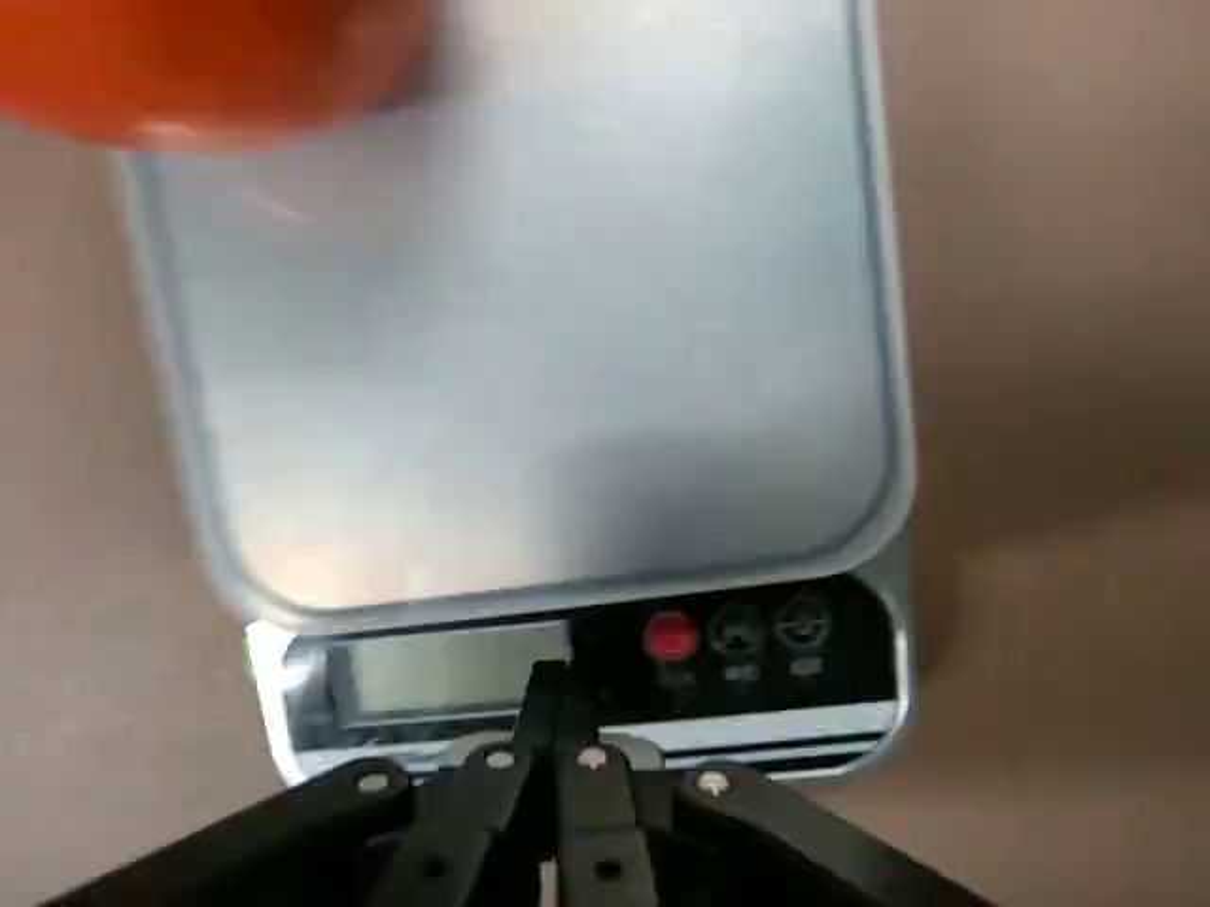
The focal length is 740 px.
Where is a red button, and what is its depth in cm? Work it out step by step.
Position in the image: (670, 637)
Endpoints: (643, 636), (700, 636)
Apparent span = 700 - 643 = 57 px
Physical span ≈ 1.3 cm
Distance from the camera = focal length · physical span / apparent span = 740 · 1.3 / 57 = 16.9 cm
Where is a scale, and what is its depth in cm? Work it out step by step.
Position in the image: (532, 348)
Endpoints: (175, 428), (904, 363)
Apparent span = √((904 - 175)² + (428 - 363)²) = 732 px
Physical span ≈ 14.5 cm
Distance from the camera = focal length · physical span / apparent span = 740 · 14.5 / 732 = 14.7 cm
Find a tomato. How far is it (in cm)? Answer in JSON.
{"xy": [165, 74], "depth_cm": 9.3}
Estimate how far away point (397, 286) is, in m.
0.143
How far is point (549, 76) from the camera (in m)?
0.136
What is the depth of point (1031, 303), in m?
0.172
